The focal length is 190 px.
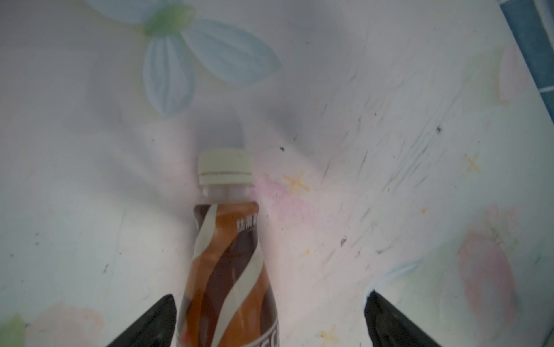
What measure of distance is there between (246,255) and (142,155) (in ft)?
0.28

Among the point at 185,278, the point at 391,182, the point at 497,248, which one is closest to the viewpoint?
the point at 185,278

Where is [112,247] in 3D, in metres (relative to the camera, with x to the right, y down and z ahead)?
(-0.098, 0.035, 0.119)

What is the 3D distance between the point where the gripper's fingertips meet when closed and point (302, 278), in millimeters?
71

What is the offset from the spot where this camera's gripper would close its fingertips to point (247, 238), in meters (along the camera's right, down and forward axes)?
(-0.013, -0.023, 0.014)

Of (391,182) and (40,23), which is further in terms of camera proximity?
(391,182)

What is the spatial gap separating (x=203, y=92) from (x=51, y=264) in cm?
12.9

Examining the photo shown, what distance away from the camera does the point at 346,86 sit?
0.15 meters

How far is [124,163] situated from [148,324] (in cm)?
8.5

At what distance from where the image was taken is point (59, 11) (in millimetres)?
100

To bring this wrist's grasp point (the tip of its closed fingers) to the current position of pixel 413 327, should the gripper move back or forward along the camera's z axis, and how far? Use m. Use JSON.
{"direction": "back", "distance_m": 0.025}

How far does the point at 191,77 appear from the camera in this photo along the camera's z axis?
0.12m

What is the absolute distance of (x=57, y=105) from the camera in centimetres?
10.4

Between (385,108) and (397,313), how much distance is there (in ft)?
0.47

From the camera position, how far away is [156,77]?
11.5 cm

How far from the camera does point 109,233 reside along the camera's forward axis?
0.12 meters

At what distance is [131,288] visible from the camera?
0.12 meters

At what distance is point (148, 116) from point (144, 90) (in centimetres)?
1.4

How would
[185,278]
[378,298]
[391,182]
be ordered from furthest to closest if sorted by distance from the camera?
[391,182], [185,278], [378,298]

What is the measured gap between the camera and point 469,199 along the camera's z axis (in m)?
0.20

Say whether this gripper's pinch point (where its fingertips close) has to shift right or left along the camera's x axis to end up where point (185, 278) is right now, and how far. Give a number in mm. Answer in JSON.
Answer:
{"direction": "left", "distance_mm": 59}

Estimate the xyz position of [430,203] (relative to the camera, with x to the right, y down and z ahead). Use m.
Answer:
(0.156, 0.016, 0.188)

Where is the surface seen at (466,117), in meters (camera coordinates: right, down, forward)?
(0.189, -0.062, 0.187)

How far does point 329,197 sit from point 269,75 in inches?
3.78

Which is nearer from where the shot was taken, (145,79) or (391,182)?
(145,79)

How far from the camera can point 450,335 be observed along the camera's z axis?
223mm
